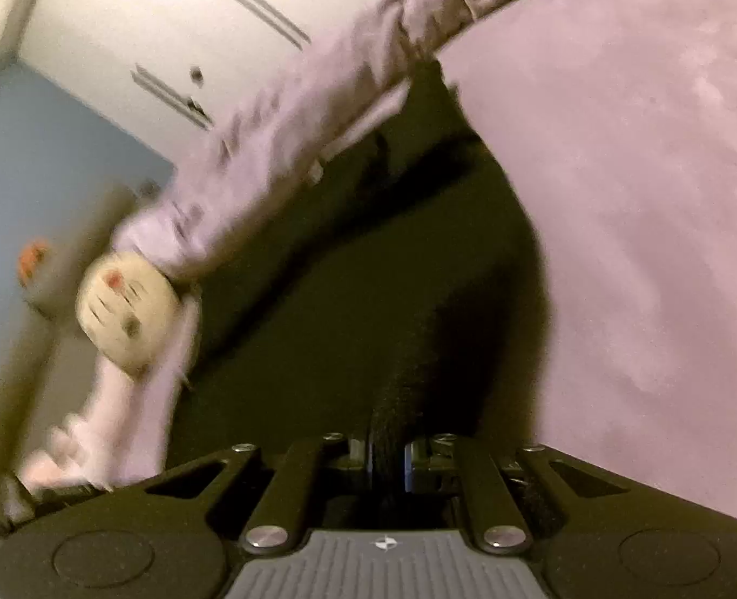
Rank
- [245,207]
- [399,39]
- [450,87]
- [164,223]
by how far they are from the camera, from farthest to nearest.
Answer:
[164,223] > [245,207] > [399,39] > [450,87]

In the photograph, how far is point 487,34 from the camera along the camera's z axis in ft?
1.467

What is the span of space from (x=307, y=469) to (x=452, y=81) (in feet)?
1.624

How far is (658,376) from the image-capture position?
0.417 feet

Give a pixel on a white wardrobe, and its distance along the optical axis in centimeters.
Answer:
(137, 23), 167.0 centimeters

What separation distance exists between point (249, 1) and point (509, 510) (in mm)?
2405

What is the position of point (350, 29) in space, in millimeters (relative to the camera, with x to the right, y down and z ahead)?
(-37, -474, 594)

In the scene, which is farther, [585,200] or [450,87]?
[450,87]

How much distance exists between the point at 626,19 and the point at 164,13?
242.6cm

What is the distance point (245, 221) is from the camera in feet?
2.390

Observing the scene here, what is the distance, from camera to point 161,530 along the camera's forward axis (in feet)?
0.169

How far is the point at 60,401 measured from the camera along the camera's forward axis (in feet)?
3.781

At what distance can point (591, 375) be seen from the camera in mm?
152

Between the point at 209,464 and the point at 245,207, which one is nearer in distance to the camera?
the point at 209,464

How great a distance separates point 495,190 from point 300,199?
38.4cm

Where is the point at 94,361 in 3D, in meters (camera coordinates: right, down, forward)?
(-1.102, 0.229, 1.329)

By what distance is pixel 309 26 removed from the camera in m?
1.797

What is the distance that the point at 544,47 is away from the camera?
32.6 cm
